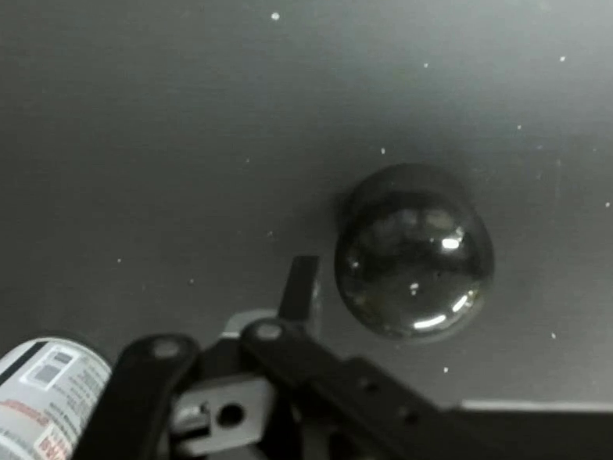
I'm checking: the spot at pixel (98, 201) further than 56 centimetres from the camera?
no
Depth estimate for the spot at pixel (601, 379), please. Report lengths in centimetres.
around 23.1 centimetres
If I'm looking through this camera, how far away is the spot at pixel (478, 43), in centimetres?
around 19.5 centimetres
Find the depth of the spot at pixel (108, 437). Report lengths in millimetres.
around 89 millimetres
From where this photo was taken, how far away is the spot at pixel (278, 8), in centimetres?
around 19.9 centimetres
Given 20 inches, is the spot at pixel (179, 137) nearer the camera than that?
yes
